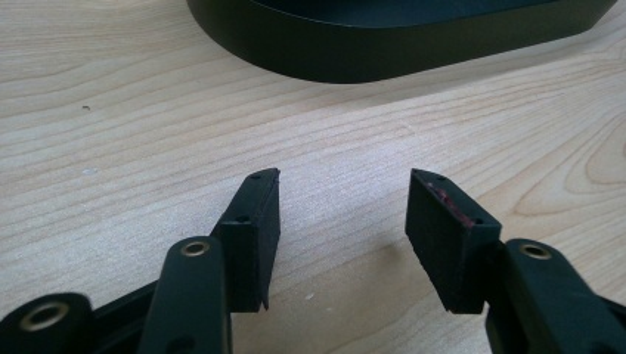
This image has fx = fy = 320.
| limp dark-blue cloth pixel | Limp dark-blue cloth not visible |
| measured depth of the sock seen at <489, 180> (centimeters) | Sock not visible |
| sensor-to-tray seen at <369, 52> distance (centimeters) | 13.7 |
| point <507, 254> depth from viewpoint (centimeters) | 6.5 |
